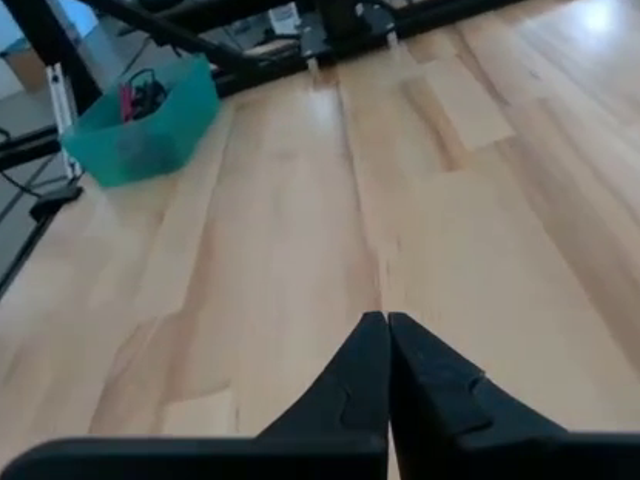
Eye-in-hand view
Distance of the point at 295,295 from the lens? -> ~33.6 centimeters
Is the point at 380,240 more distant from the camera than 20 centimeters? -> yes
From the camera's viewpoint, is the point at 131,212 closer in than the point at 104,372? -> no
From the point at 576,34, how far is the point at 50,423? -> ~57.9 centimeters
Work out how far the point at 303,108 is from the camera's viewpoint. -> ~57.7 centimeters
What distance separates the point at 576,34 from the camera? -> ~50.7 centimeters
